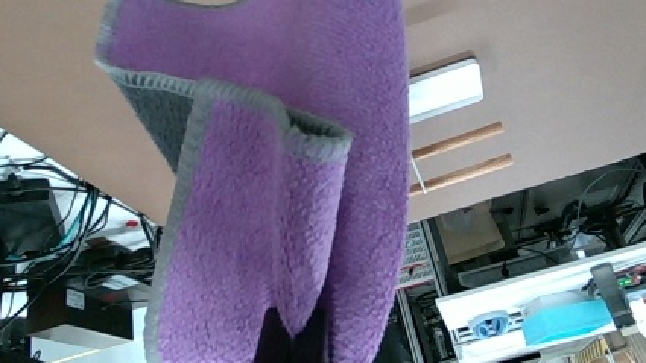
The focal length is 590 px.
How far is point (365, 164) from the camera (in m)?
0.151
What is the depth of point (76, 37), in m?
0.579
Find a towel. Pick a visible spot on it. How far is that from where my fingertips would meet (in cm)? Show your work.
Where the fingertips would meet: at (297, 336), depth ≈ 16.4 cm
Towel: at (260, 181), depth ≈ 14.9 cm
Ahead = object depth − fingertip depth = 14.9 − 16.4 = -1.5 cm
Right of the fingertips ≈ -0.8 cm
Down from the fingertips ≈ -4.5 cm
Distance = √(ahead² + right² + down²) = √((-1.5)² + (-0.8)² + (-4.5)²) = 4.8 cm
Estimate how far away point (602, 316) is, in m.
2.205
